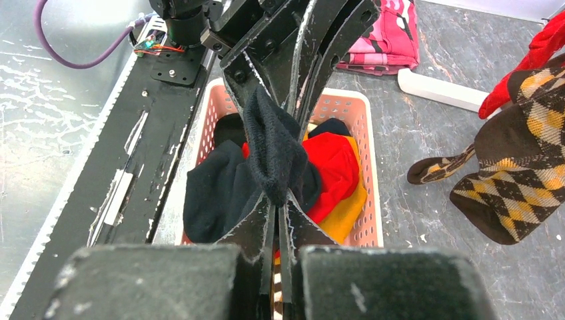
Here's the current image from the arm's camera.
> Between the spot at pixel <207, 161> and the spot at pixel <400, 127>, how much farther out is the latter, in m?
About 0.149 metres.
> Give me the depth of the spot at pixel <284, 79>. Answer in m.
About 0.179 metres.
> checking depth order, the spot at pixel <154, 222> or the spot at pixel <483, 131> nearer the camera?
The spot at pixel <483, 131>.
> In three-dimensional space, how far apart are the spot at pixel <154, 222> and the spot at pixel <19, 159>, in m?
About 0.205 metres.
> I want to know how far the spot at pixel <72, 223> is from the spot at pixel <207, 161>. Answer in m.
About 0.200 metres.
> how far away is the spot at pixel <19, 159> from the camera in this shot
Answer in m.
About 0.383 metres.
